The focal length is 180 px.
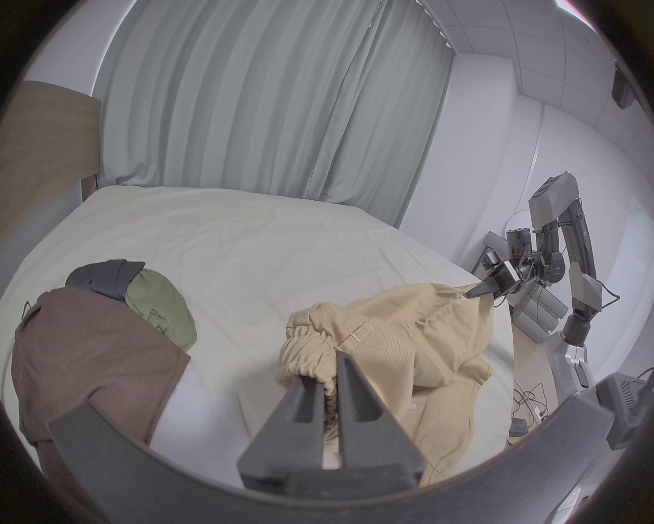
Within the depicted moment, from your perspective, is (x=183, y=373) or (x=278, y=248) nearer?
(x=183, y=373)

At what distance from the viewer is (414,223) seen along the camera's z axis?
2.08 metres

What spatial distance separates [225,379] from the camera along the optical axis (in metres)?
0.17

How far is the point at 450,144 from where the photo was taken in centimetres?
156.9

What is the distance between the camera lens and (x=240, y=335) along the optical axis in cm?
22.7

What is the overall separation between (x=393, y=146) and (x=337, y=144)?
27.31 inches

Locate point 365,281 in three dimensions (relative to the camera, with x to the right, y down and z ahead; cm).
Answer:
(10.2, 5.0, 46.0)

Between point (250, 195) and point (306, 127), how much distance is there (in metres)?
0.61

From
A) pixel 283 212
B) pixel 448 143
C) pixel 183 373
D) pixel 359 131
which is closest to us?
pixel 183 373

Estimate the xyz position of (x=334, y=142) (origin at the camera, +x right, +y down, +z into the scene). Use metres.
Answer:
(0.053, -0.869, 1.135)

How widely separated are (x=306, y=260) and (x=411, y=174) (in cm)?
194.8

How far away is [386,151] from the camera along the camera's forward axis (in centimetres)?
144.2

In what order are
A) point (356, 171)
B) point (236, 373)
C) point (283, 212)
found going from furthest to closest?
point (356, 171) > point (283, 212) > point (236, 373)

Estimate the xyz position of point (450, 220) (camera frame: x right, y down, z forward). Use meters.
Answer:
(1.493, -0.510, 1.846)

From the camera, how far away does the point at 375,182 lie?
160.2 cm

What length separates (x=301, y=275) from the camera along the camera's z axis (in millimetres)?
400

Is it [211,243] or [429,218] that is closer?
[211,243]

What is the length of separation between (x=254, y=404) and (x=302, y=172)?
1354 mm

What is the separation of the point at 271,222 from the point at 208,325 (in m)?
0.49

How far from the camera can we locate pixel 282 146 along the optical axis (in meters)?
1.01

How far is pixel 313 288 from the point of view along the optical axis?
1.216 feet

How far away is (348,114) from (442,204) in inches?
59.48

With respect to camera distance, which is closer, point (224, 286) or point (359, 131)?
point (224, 286)
